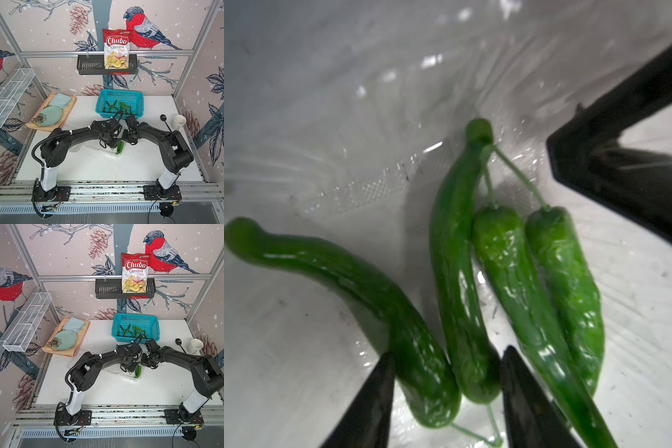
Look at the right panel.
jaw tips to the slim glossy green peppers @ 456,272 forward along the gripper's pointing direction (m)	0.008
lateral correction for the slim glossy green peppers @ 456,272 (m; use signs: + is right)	0.004
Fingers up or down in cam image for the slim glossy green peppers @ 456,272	up
